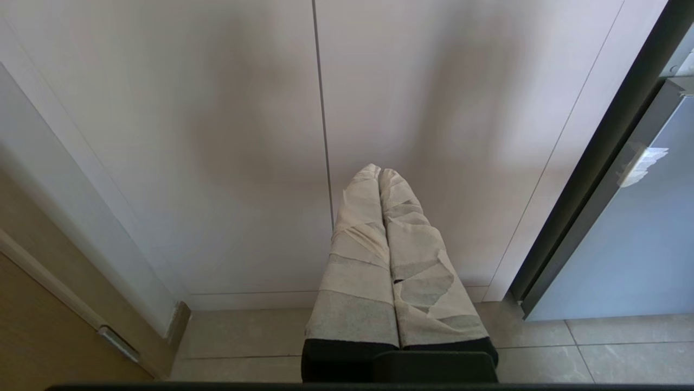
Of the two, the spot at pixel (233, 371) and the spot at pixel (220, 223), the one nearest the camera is the spot at pixel (220, 223).
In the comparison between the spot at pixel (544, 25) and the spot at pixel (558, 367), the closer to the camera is the spot at pixel (544, 25).
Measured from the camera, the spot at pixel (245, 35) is 532 mm away.
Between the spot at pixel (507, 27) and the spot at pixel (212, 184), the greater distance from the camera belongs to the spot at pixel (212, 184).
